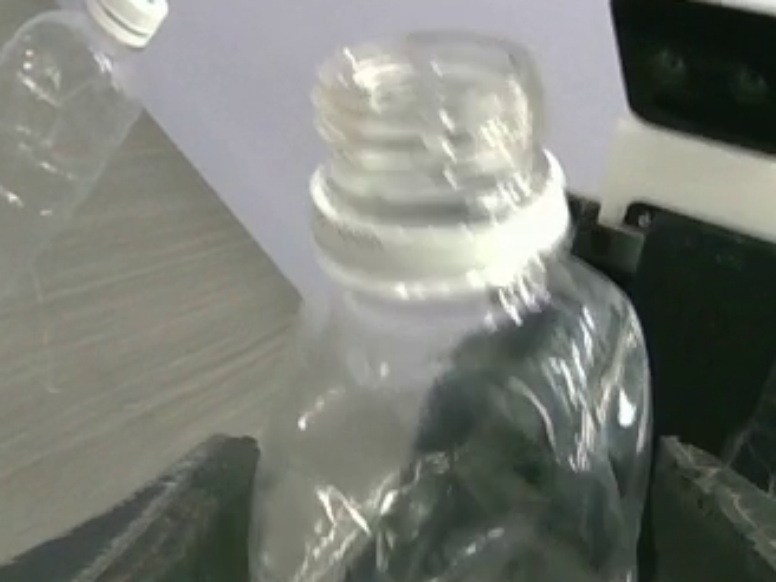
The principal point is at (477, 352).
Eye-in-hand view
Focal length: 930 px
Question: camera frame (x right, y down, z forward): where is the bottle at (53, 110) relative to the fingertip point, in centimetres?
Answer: -19.6, -13.2, 28.5

